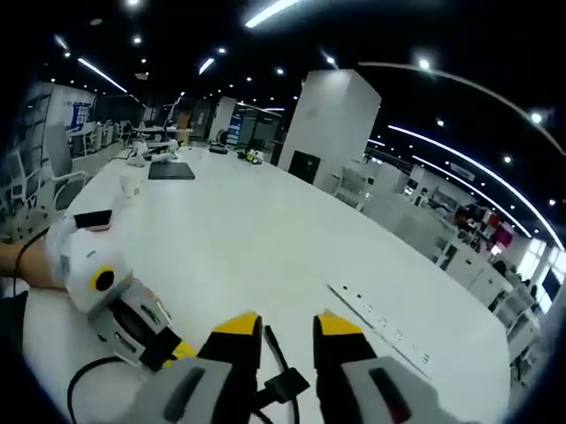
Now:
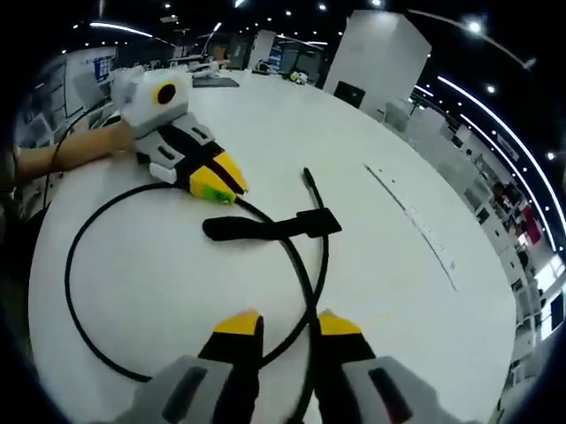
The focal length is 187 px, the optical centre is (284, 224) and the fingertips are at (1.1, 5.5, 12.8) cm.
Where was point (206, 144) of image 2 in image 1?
[161, 332]
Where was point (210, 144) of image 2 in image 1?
[164, 332]
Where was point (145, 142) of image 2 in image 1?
[99, 324]
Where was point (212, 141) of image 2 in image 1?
[166, 327]
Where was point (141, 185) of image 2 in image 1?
[106, 356]
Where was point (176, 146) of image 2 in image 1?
[132, 332]
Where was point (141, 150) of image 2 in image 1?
[97, 332]
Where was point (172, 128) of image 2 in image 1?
[122, 304]
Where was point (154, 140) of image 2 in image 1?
[108, 323]
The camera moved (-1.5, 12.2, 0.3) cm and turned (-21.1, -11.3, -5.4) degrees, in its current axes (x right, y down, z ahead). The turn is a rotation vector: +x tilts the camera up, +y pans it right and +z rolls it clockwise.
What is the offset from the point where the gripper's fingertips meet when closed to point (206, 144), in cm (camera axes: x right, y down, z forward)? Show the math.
In image 1: (161, 332)
Lens distortion: too large to triangulate
Depth by eye ≈ 17.5 cm
Right of the camera ≈ -8.4 cm
Down from the camera ≈ -8.6 cm
From the fingertips = (right, down, depth) − fingertips = (-8.4, -8.6, 17.5) − (1.1, 5.5, 12.8) = (-9.5, -14.1, 4.7) cm
Between the fingers? no
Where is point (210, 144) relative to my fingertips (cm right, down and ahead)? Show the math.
In image 1: (164, 332)
Lens distortion: too large to triangulate
Depth by eye ≈ 17.8 cm
Right of the camera ≈ -8.2 cm
Down from the camera ≈ -8.7 cm
From the fingertips = (right, down, depth) − fingertips = (-8.2, -8.7, 17.8) − (1.1, 5.5, 12.8) = (-9.3, -14.2, 5.0) cm
Between the fingers? no
